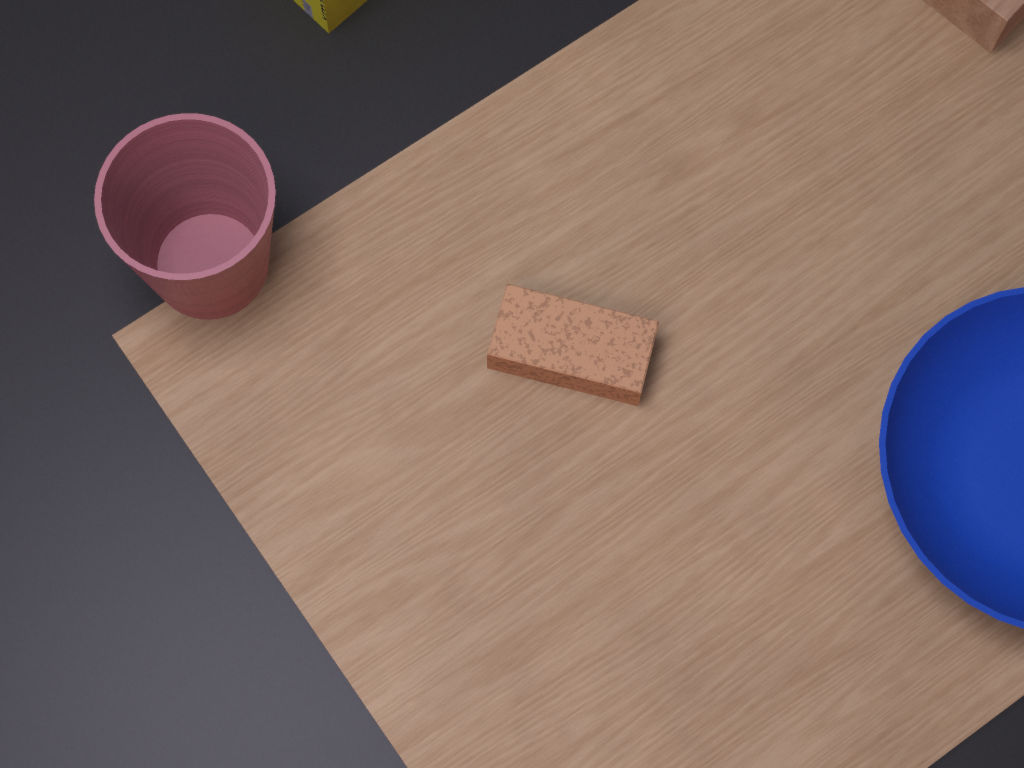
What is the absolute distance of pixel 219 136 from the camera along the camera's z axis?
0.890 metres

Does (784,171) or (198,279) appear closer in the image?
(198,279)

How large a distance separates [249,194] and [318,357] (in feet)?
0.275

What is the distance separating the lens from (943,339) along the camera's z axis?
2.994ft

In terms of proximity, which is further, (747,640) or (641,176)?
(641,176)

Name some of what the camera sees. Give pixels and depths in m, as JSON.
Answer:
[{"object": "cup", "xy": [190, 212], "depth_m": 0.951}]

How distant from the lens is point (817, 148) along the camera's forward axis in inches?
38.40

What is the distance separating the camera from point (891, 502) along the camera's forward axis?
2.890 ft

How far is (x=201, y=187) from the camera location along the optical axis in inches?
36.75

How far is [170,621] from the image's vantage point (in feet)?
2.957

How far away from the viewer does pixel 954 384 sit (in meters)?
0.926

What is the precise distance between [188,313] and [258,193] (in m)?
0.072

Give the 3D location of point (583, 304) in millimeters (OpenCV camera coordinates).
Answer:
(34, -37, 925)

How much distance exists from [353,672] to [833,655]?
8.63 inches

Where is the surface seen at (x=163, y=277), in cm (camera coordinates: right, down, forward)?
(-15.2, -4.7, 85.9)

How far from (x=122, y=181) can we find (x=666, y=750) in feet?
1.166

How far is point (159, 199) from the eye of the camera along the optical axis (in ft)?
3.041
